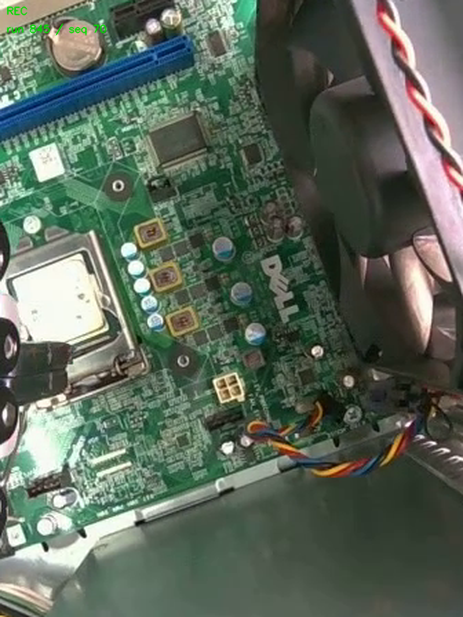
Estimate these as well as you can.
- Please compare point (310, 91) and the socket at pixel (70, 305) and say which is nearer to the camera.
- point (310, 91)
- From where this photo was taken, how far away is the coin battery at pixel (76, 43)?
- 22.0 cm
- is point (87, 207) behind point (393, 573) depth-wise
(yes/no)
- yes
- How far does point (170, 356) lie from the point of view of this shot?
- 22.1 cm
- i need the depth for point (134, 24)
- 22.1 cm
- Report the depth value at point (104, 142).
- 22.5 cm
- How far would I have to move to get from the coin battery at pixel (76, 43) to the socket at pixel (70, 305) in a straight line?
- 10.4 cm
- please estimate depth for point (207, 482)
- 21.9 cm
